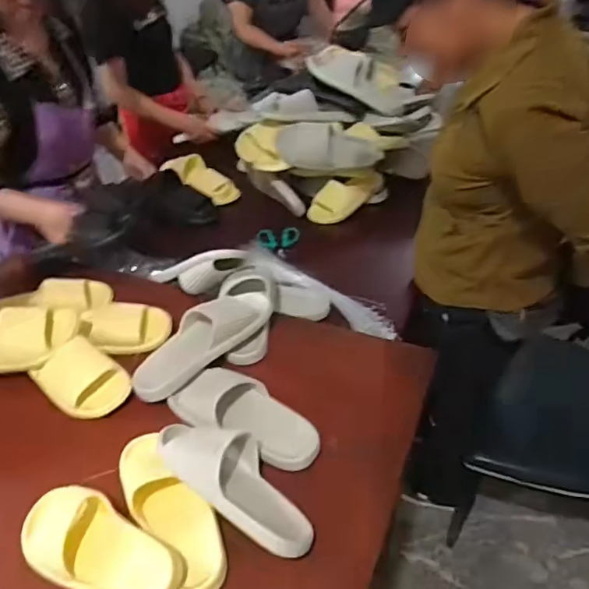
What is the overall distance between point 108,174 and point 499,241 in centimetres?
116.8

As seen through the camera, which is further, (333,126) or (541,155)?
(333,126)

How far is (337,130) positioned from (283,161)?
0.169 metres

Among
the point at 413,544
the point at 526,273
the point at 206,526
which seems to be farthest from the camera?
the point at 413,544

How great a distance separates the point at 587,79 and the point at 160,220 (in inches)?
43.77

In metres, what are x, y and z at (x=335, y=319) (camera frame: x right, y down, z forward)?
(0.086, 0.052, 1.108)

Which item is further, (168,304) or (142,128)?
(142,128)

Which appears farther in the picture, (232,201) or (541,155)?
(232,201)

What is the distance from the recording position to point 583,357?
1.684 meters

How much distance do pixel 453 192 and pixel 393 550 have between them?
109.1 cm

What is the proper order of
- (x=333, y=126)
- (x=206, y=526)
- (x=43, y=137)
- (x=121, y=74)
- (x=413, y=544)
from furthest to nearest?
(x=121, y=74) → (x=413, y=544) → (x=333, y=126) → (x=43, y=137) → (x=206, y=526)

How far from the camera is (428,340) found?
1.164 metres

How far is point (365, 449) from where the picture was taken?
2.447 feet

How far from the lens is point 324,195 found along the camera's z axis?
1479mm

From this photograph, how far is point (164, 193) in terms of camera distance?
5.098ft

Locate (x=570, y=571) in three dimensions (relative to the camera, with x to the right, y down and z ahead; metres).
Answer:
(0.808, 0.810, 1.533)

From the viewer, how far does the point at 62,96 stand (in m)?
1.331

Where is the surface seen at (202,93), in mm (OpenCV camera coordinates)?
(-367, -804, 2099)

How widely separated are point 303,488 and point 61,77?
115.6 cm

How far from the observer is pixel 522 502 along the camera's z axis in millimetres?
1658

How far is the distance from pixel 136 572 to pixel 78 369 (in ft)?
1.210

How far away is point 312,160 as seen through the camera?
1454 millimetres

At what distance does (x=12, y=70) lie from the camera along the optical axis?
3.842 feet
